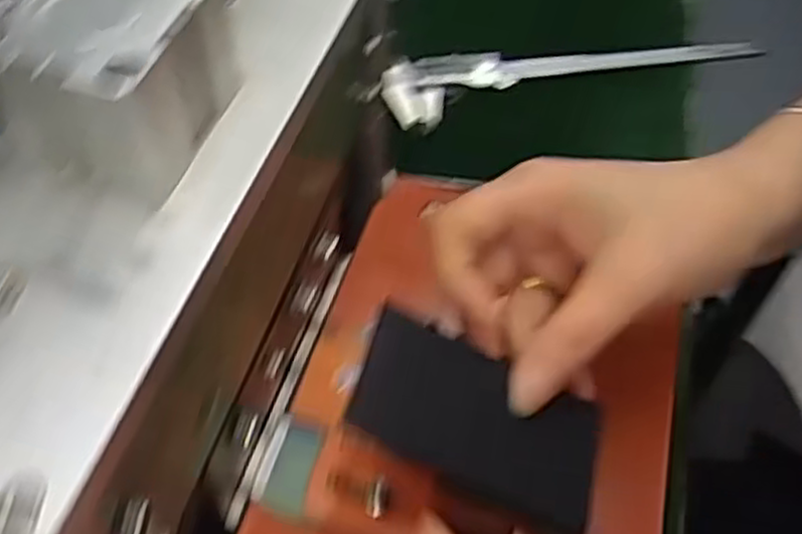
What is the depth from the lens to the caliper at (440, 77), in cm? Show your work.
Opposite edges: (379, 94), (760, 55)
Actual size across the view ≈ 29.7 cm
Size in pixels = √((760 - 379)² + (94 - 55)²) = 383 px
Focal length ≈ 780 px
Distance = focal length · actual size / size in pixels = 780 · 29.7 / 383 = 60.5 cm
